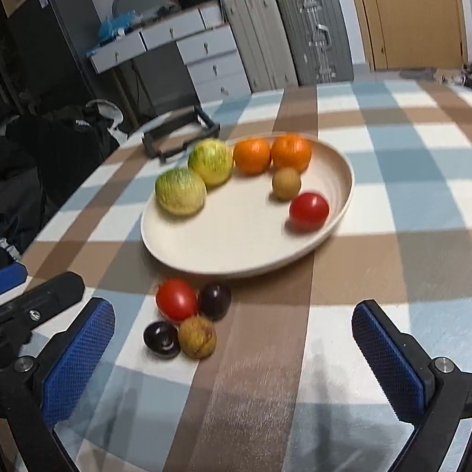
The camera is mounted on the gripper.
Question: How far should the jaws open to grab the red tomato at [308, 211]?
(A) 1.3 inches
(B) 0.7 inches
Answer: (A) 1.3 inches

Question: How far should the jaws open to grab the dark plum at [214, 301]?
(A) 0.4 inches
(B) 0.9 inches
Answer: (B) 0.9 inches

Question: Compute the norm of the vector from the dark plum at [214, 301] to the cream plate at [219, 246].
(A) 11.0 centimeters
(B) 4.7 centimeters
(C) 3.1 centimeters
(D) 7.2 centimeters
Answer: (D) 7.2 centimeters

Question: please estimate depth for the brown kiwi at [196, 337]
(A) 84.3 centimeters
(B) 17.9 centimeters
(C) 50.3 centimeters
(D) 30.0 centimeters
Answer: (B) 17.9 centimeters

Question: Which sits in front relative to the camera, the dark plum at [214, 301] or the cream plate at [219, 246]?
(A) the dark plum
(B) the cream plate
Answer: (A) the dark plum

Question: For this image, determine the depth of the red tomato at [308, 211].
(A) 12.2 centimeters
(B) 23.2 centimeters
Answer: (B) 23.2 centimeters

